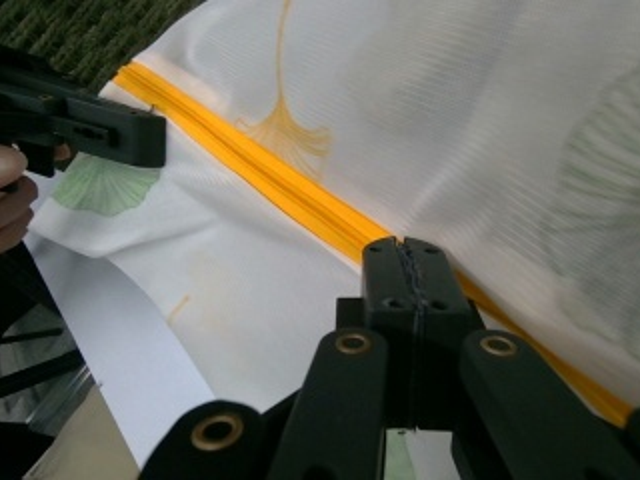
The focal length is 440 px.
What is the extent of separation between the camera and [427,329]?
73 millimetres

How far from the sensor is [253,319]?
0.594ft

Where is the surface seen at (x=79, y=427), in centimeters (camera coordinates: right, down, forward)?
(-19.4, 15.2, 36.5)

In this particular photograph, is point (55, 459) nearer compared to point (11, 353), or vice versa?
point (55, 459)

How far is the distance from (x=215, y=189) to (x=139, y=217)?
4.8 cm

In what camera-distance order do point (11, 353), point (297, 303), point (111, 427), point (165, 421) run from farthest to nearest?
1. point (11, 353)
2. point (111, 427)
3. point (165, 421)
4. point (297, 303)

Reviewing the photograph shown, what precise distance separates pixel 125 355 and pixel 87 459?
6.65 inches

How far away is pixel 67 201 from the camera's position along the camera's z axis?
24.8 centimetres

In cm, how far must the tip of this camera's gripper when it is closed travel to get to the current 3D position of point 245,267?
9.2

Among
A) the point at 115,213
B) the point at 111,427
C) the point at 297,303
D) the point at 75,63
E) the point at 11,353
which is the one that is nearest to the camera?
the point at 297,303

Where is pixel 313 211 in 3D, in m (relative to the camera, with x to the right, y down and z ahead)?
(-0.002, -0.011, 0.169)

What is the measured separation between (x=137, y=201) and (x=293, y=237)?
3.93 inches

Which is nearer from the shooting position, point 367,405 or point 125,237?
point 367,405

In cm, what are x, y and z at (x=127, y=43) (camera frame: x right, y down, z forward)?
(-12.4, -12.8, 29.0)

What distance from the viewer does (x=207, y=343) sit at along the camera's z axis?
19.4 cm

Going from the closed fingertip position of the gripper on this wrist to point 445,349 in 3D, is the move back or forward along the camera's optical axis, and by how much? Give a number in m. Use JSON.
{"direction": "back", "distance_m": 0.038}

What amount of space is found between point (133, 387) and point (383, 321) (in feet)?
0.63

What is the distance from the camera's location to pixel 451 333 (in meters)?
0.07

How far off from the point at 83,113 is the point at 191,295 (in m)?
0.10

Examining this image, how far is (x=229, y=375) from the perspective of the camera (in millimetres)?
185

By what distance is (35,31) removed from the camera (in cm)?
27.4

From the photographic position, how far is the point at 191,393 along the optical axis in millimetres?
202

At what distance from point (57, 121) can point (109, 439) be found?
0.25 metres

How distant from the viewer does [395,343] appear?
0.07 m

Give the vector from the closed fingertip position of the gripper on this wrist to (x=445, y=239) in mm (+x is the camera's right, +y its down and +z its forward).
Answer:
(17, -9, 8)

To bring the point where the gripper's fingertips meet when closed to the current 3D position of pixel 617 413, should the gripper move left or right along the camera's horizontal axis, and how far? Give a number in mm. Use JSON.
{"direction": "right", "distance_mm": 46}
